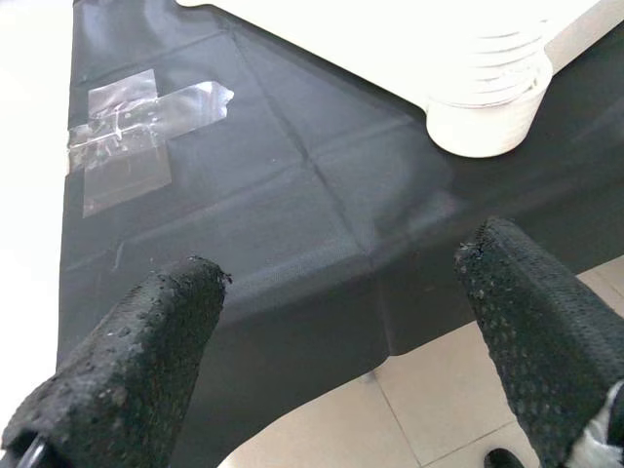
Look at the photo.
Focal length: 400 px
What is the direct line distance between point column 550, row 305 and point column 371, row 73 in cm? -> 21.9 cm
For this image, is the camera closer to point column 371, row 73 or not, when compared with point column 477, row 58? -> no
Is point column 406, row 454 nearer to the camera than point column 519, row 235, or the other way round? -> point column 519, row 235
